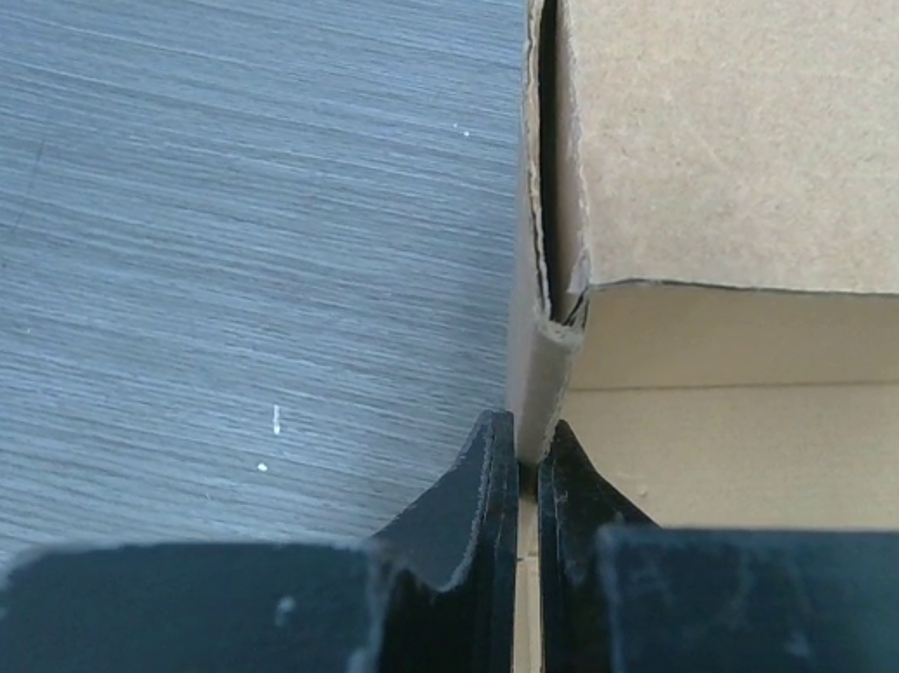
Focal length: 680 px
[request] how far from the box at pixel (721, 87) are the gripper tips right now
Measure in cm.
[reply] 8.4 centimeters
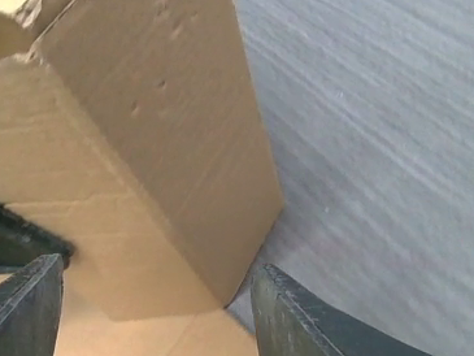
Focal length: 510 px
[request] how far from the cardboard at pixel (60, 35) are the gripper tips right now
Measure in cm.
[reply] 7.1 centimeters
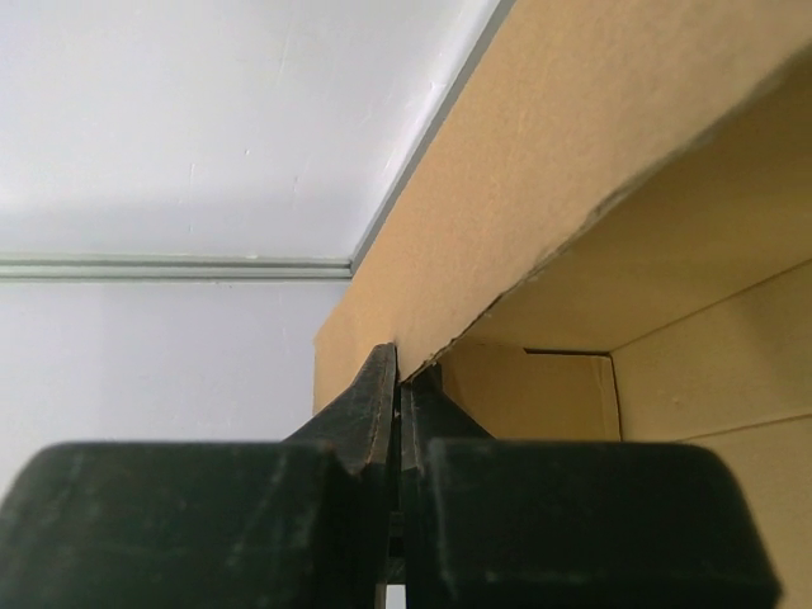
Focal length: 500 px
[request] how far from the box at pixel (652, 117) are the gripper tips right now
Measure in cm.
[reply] 9.9 centimeters
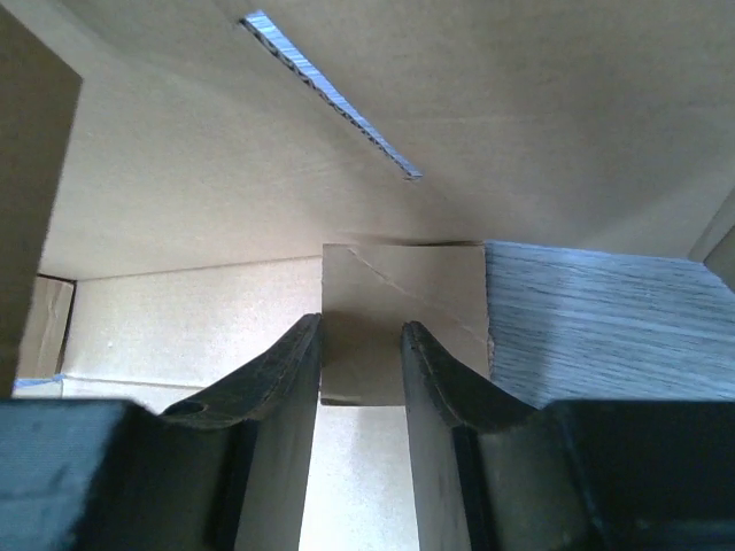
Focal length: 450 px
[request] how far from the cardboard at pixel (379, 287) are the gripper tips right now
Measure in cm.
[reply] 1.7 centimeters
